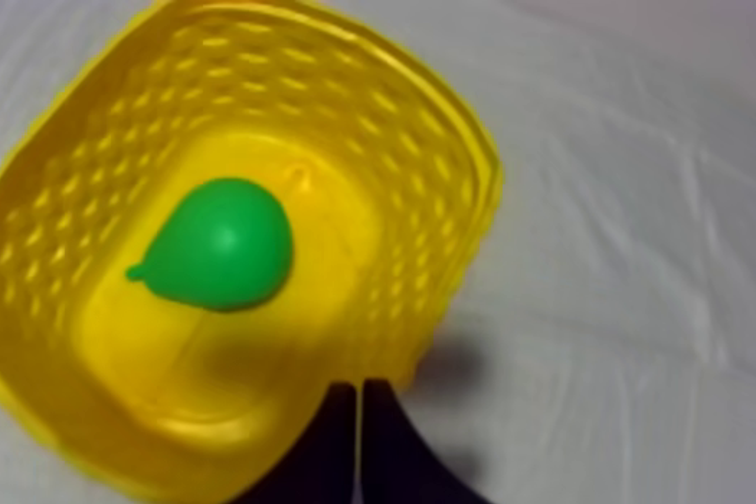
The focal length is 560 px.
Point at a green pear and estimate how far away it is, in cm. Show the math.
Location: (221, 245)
Opposite edges: (186, 303), (269, 193)
Size in pixels = √((269 − 186)² + (303 − 193)²) = 138 px
Physical size ≈ 6.9 cm
Distance from the camera = focal length × physical size ÷ size in pixels = 560 × 6.9 ÷ 138 = 28.0 cm
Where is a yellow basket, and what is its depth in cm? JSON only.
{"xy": [39, 231], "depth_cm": 21.5}
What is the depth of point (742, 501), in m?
0.31
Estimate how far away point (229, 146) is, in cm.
30.2
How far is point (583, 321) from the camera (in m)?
0.32
